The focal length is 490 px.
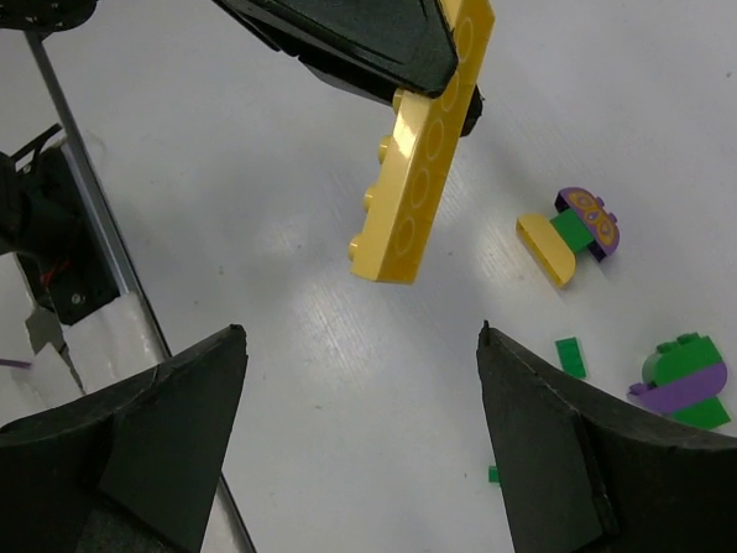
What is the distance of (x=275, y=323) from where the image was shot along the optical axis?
45.6 cm

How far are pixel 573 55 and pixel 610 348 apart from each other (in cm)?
25.9

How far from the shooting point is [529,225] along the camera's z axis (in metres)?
0.382

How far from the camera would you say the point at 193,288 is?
484 mm

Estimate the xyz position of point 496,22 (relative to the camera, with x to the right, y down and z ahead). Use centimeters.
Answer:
(12.0, -23.8, 45.0)

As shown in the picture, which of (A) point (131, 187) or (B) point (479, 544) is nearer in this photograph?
(B) point (479, 544)

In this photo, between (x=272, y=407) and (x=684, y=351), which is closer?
(x=684, y=351)

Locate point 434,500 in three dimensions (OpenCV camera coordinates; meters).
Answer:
(0.054, 0.183, 0.394)

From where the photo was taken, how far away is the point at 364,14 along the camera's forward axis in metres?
0.139

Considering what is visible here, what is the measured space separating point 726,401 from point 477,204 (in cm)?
24.3

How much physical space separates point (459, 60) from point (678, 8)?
393mm

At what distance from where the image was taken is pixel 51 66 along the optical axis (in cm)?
58.7

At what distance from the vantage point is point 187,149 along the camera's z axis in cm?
51.5

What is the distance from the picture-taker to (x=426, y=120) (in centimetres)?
14.1

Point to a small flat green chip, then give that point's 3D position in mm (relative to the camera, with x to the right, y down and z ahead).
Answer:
(569, 356), at (159, 64, 380)

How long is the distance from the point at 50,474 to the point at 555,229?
14.57 inches

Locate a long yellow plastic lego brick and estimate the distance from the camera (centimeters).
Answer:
(419, 168), 14.6 centimeters

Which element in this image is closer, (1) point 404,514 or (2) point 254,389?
(1) point 404,514

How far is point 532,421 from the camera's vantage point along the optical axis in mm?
96
